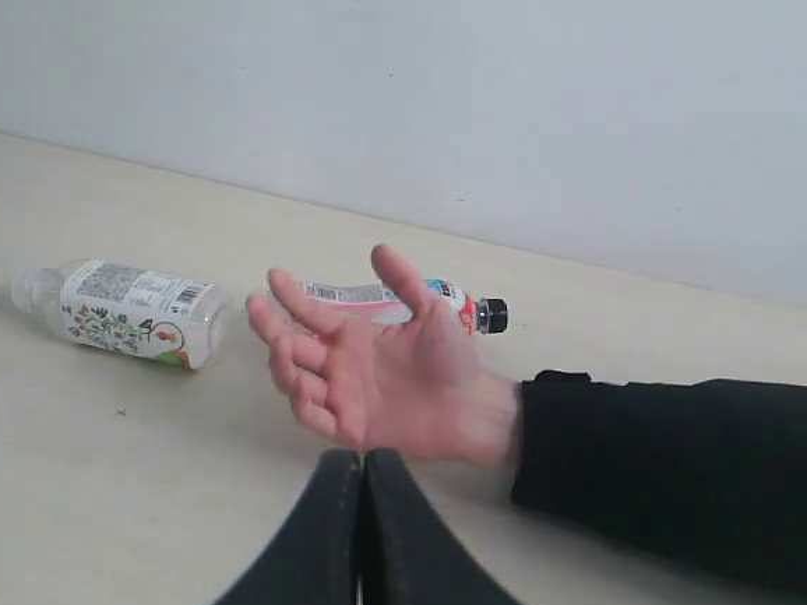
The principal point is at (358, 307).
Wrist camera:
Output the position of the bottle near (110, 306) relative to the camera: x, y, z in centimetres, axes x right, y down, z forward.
-19.3, -0.1, 54.2
